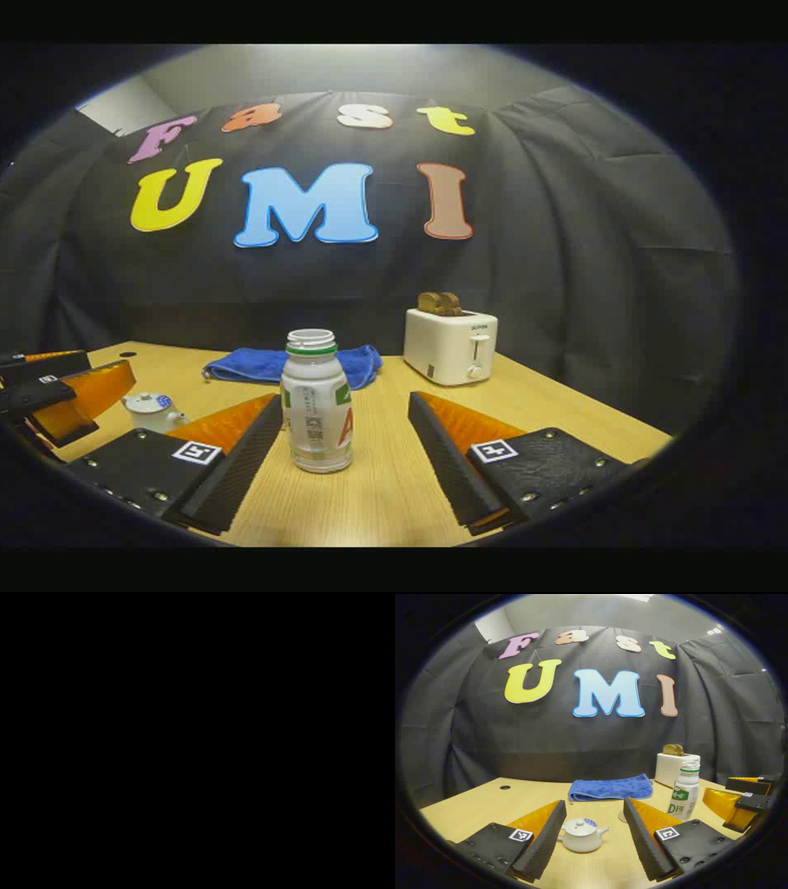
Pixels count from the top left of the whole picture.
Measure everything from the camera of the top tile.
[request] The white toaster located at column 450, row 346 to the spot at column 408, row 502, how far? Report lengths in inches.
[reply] 12.9 in.
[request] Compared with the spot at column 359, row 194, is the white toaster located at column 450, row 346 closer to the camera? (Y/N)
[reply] Y.
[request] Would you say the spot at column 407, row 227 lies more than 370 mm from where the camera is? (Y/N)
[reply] Y.
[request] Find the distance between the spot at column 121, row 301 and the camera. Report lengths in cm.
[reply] 51.3 cm.
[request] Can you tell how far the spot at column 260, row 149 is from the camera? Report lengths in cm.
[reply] 65.4 cm.
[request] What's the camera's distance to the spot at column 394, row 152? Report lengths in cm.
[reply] 73.2 cm.
